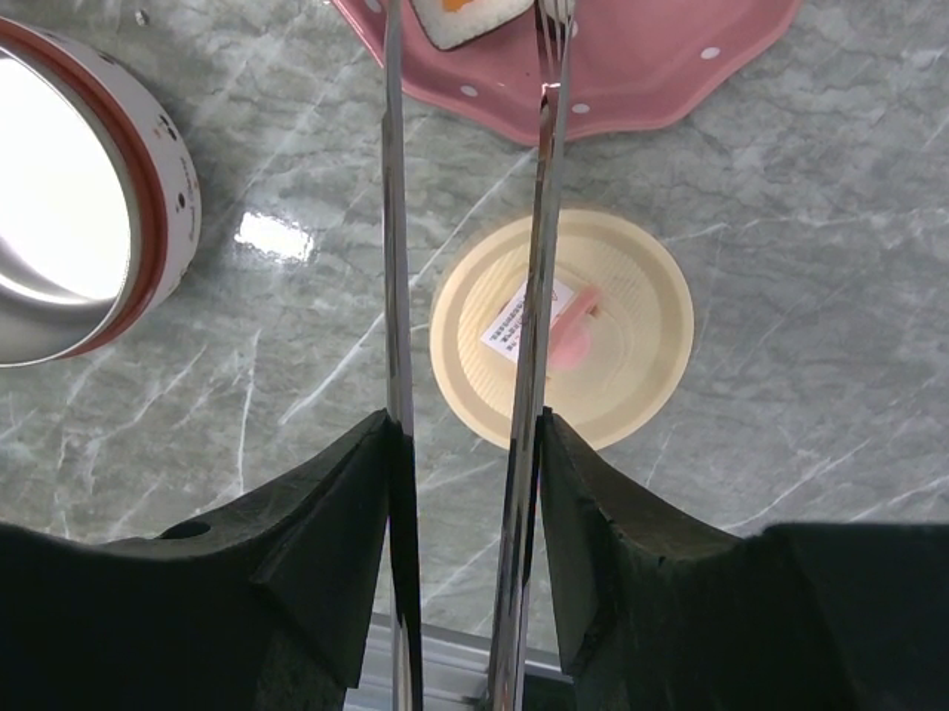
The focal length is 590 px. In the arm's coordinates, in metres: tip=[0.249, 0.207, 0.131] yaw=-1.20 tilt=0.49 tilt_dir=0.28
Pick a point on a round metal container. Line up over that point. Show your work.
Round metal container: at (100, 200)
Spot straight below the gripper: (464, 303)
Gap right in the image ≈ -0.145 m
Gap up in the image ≈ 0.043 m
Image right, in the arm's axes = (cos(yaw), sin(yaw)) = (cos(-1.20), sin(-1.20)) = (0.362, -0.932)
Image up, in the arm's axes = (-sin(yaw), cos(yaw)) = (0.932, 0.362)
Move = gap right × image right + gap up × image up = -0.145 × (0.362, -0.932) + 0.043 × (0.932, 0.362) = (-0.012, 0.151) m
Target = tip + move = (0.249, 0.207) + (-0.012, 0.151) = (0.237, 0.358) m
Distance to move = √((-0.012)² + 0.151²) = 0.151 m
Lined up before moving (within 0.02 m)? 0.151 ≥ 0.02, so no
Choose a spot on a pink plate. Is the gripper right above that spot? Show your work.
Pink plate: at (650, 58)
Spot straight below the gripper: (464, 303)
Gap right in the image ≈ 0.072 m
Gap up in the image ≈ 0.094 m
Image right, in the arm's axes = (cos(yaw), sin(yaw)) = (cos(-1.20), sin(-1.20)) = (0.362, -0.932)
Image up, in the arm's axes = (-sin(yaw), cos(yaw)) = (0.932, 0.362)
Move = gap right × image right + gap up × image up = 0.072 × (0.362, -0.932) + 0.094 × (0.932, 0.362) = (0.114, -0.033) m
Target = tip + move = (0.249, 0.207) + (0.114, -0.033) = (0.363, 0.174) m
Distance to move = √(0.114² + (-0.033)²) = 0.119 m
Lined up (within 0.02 m)? 0.119 ≥ 0.02, so no
